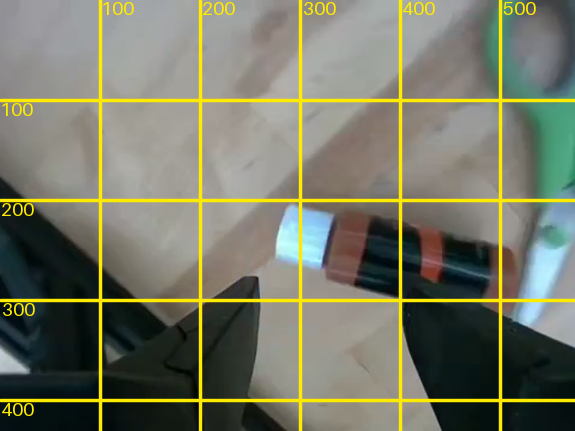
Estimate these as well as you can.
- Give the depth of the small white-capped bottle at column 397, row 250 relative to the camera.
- about 16.9 cm
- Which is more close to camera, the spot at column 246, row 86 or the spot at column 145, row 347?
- the spot at column 145, row 347
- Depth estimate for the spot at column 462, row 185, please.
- about 18.8 cm
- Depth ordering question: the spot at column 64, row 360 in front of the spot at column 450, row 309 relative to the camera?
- no
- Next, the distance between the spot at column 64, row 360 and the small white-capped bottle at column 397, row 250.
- about 17.3 cm
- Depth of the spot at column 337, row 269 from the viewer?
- about 17.6 cm
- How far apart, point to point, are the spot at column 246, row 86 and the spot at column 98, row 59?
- about 7.7 cm
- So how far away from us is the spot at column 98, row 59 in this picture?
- about 19.6 cm
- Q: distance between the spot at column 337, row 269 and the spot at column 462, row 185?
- about 7.5 cm
